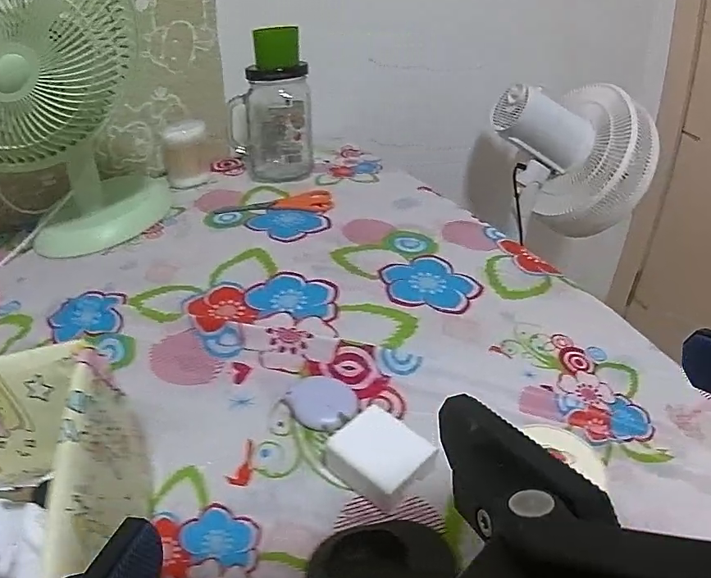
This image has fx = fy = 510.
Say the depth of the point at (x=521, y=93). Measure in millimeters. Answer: Around 720 mm.
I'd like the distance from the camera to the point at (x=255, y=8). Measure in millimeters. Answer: Its depth is about 597 mm.
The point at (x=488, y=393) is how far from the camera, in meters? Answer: It's 0.309 m away.
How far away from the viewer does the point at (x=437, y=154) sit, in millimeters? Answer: 871 mm, roughly.
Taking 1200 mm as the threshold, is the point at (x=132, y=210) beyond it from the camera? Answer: no
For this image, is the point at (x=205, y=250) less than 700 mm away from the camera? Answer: yes
